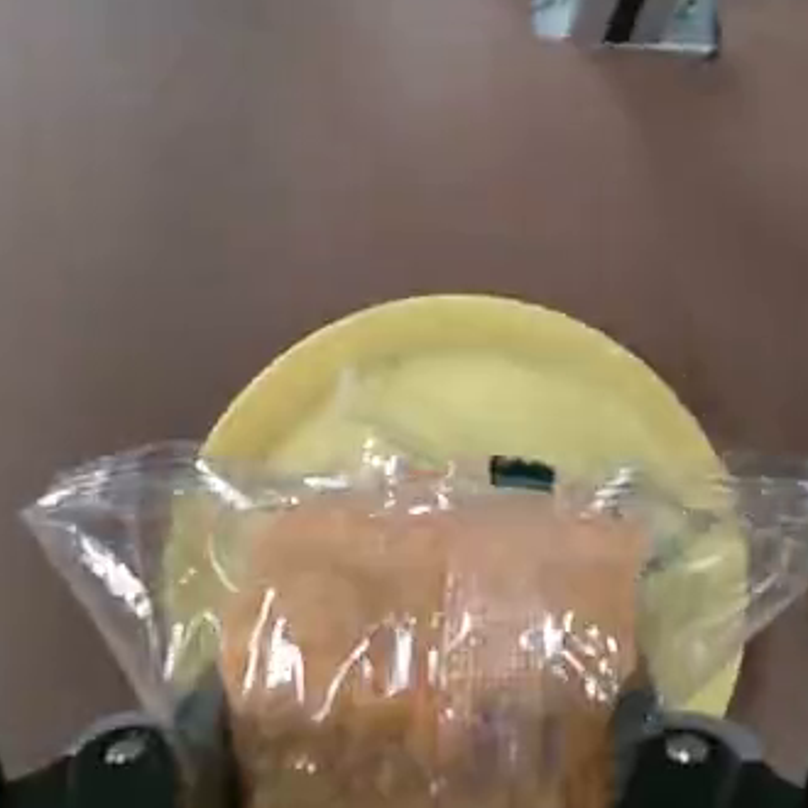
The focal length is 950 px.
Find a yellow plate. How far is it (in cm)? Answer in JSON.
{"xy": [456, 375], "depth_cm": 33.3}
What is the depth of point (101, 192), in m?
0.348
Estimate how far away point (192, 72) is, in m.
0.365
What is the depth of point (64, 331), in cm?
33.3
